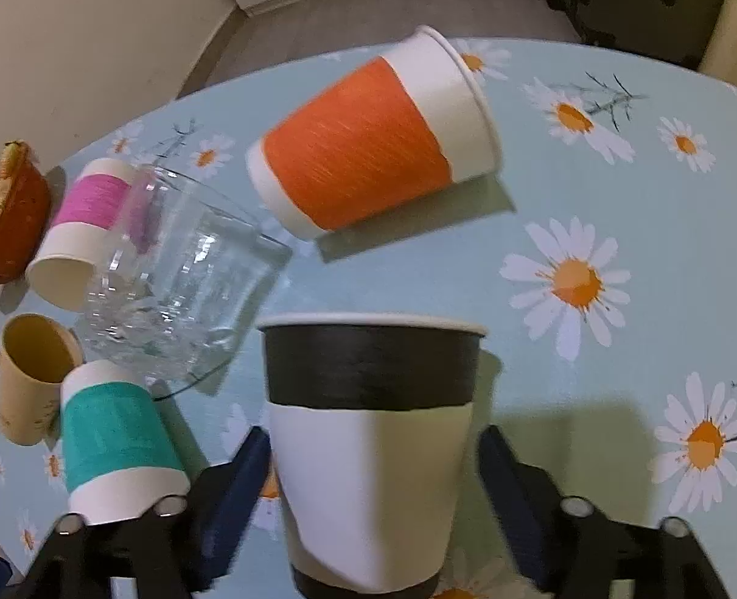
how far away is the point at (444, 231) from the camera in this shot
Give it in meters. 0.153 meters
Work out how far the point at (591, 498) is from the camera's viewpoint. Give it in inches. 4.1 inches
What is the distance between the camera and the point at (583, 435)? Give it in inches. 4.5 inches
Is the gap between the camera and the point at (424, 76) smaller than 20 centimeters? yes
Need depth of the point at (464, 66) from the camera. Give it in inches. 4.1 inches
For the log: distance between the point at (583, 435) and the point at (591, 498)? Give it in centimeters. 2.5 centimeters
